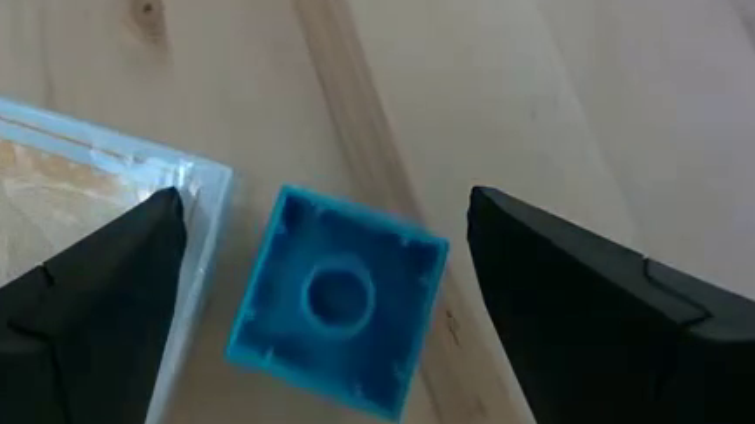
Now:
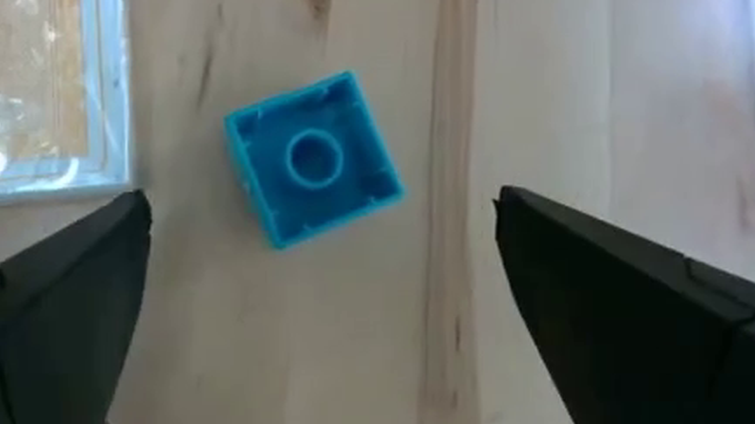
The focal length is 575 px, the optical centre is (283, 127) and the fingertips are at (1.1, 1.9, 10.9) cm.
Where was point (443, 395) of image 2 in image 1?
[464, 406]
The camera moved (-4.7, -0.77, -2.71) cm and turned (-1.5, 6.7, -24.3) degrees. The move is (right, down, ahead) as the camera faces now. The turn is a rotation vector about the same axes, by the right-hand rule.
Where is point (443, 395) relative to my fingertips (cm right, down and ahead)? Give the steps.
Same point in image 1: (464, 406)
Lens distortion: small
Without the rotation = (464, 406) rotated by (1.5, -6.7, 24.3) degrees = (270, 418)
Parallax in x = 270 - 443 = -173 px
Pixels from centre = 270 - 283 = -13 px
Depth = (focal length * move right - pixels from centre * move ahead) / parallax = (575 * (-4.7) - (-13) * (-2.71)) / (-173) = (-2702.5 - 35.23) / (-173) = -2737.73 / (-173) = 15.8 cm
Right of the camera = (x - centre x) * depth / focal length = (443 - 283) * 15.8 / 575 = 4.4 cm
Down from the camera = (y - centre y) * depth / focal length = (395 - 127) * 15.8 / 575 = 7.4 cm
Offset = (right, down, depth) - fingertips = (4.4, 7.4, 15.8) - (1.1, 1.9, 10.9) = (3.3, 5.5, 4.9) cm
Between the fingers? no
